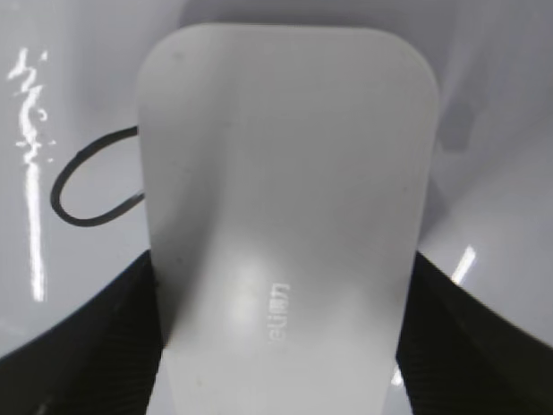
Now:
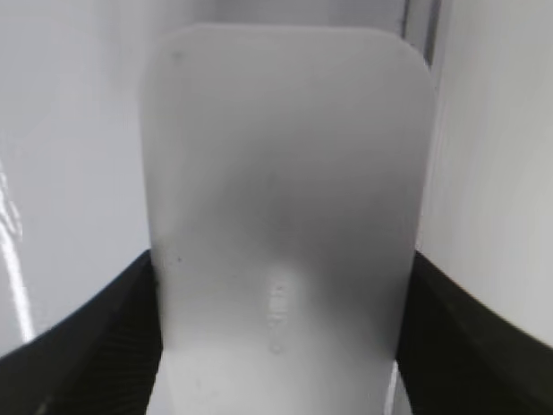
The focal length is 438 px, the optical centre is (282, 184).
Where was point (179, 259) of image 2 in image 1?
moved
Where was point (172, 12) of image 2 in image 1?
out of view
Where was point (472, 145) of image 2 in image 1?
out of view
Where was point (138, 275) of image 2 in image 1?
on the gripper
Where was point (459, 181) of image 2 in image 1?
out of view
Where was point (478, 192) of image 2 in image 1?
out of view
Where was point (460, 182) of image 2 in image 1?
out of view
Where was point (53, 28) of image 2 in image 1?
out of view
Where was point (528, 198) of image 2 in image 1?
out of view
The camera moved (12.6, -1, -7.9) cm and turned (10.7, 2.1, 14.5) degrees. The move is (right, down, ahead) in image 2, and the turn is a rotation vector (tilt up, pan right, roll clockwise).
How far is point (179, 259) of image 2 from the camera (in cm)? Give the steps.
Same point in image 1: it moved, so can't triangulate
Depth by eye ≈ 10.1 cm
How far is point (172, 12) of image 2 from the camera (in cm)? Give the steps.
Same point in image 1: out of view, so can't triangulate
Depth by eye ≈ 18.9 cm
